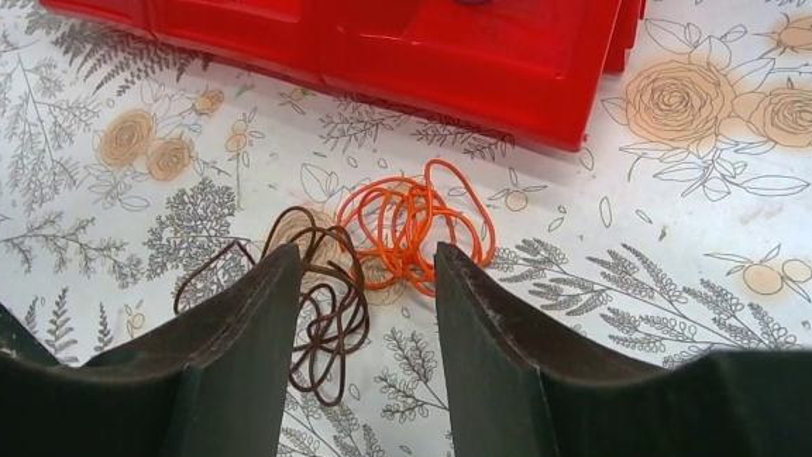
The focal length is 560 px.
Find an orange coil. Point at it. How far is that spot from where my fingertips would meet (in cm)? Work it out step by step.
Where the fingertips would meet: at (366, 258), depth ≈ 14.9 cm
Orange coil: at (406, 208), depth ≈ 24.5 cm
Ahead = object depth − fingertip depth = 24.5 − 14.9 = 9.6 cm
Right of the fingertips ≈ 1.7 cm
Down from the fingertips ≈ -1.0 cm
Distance = √(ahead² + right² + down²) = √(9.6² + 1.7² + (-1.0)²) = 9.8 cm
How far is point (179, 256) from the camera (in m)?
0.28
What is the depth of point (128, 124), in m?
0.33
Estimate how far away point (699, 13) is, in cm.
24.0
